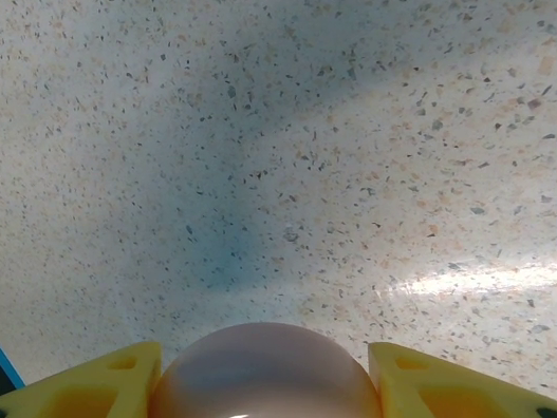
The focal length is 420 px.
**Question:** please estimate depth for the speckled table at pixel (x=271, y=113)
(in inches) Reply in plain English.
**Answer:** The speckled table at pixel (x=271, y=113) appears at a camera distance of 7.0 in.

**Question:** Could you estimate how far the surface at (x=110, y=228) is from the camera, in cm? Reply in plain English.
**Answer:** The z-distance from the camera to the surface at (x=110, y=228) is 26.6 cm.

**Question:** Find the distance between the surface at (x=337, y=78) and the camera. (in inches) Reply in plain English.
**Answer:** From the lens, the surface at (x=337, y=78) is about 6.2 in away.

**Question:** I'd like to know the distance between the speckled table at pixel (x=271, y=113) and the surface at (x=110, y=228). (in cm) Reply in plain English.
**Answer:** The 3D distance between the speckled table at pixel (x=271, y=113) and the surface at (x=110, y=228) comes to 14.9 cm.

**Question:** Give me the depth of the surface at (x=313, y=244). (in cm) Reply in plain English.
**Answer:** Along the camera's viewing axis, the surface at (x=313, y=244) is 19.5 cm out.

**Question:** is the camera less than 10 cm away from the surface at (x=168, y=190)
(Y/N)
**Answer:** N

